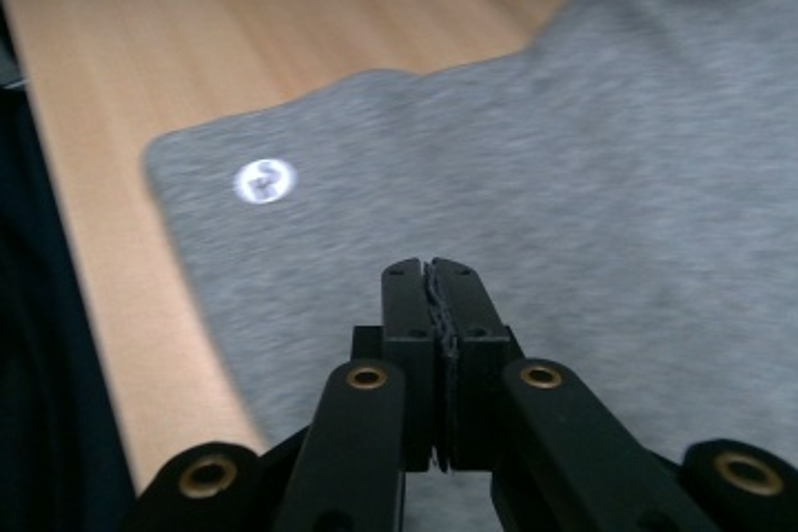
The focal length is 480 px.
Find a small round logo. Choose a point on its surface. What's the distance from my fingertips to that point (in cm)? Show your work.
Where the fingertips would meet: at (422, 302), depth ≈ 11.2 cm
Small round logo: at (262, 180), depth ≈ 15.5 cm
Ahead = object depth − fingertip depth = 15.5 − 11.2 = 4.3 cm
Right of the fingertips ≈ -4.8 cm
Down from the fingertips ≈ -3.6 cm
Distance = √(ahead² + right² + down²) = √(4.3² + (-4.8)² + (-3.6)²) = 7.4 cm
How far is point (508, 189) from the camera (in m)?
0.147
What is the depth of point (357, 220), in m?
0.147
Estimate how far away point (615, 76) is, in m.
0.166
